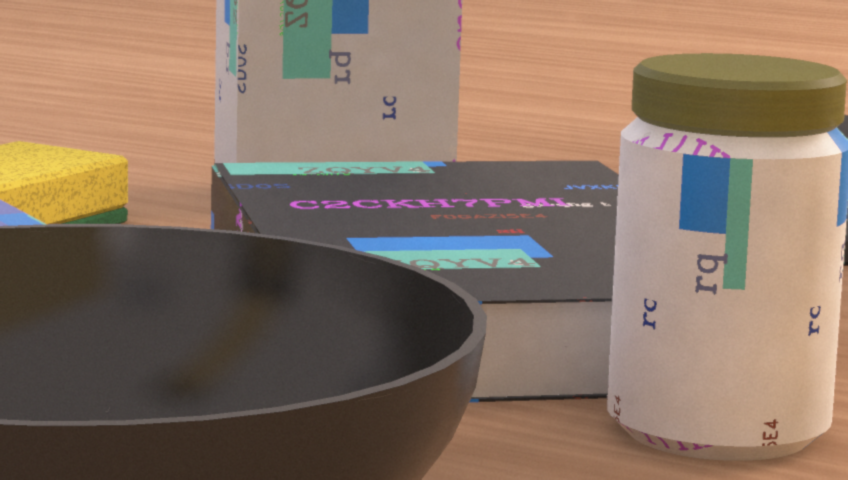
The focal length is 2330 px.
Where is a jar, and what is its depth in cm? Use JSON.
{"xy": [729, 255], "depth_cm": 62.2}
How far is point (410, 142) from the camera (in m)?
0.945
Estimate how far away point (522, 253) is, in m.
0.745
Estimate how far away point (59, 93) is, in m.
1.231
